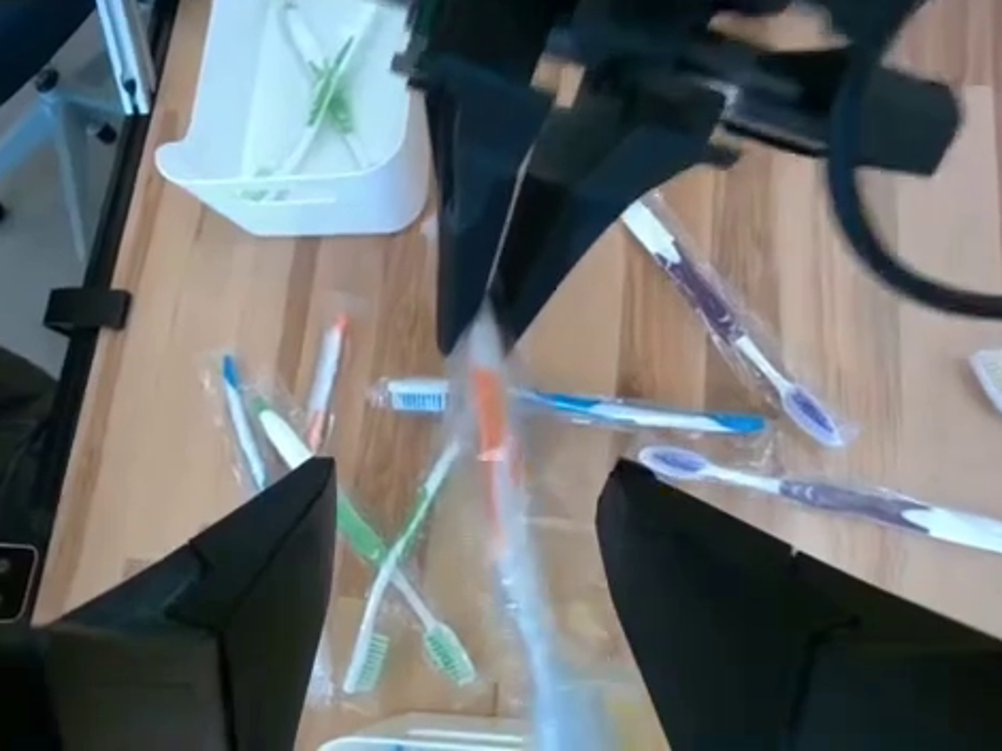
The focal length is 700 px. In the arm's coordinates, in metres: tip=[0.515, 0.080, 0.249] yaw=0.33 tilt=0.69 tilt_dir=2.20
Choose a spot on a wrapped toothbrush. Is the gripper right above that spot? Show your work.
Wrapped toothbrush: pixel (493, 464)
Spot straight below the gripper: (500, 516)
Error right in the picture ≈ -0.001 m
Error up in the picture ≈ 0.011 m
Picture right, in the arm's axes = (cos(yaw), sin(yaw)) = (cos(0.33), sin(0.33)) = (0.946, 0.324)
Picture up, in the arm's axes = (-sin(yaw), cos(yaw)) = (-0.324, 0.946)
Move = error right × picture right + error up × picture up = -0.001 × (0.946, 0.324) + 0.011 × (-0.324, 0.946) = (-0.005, 0.010) m
Goal = tip + move = (0.515, 0.080) + (-0.005, 0.010) = (0.510, 0.090) m
Length of the move = √((-0.005)² + 0.010²) = 0.011 m
Lined up (within 0.02 m)? 0.011 < 0.02, so yes
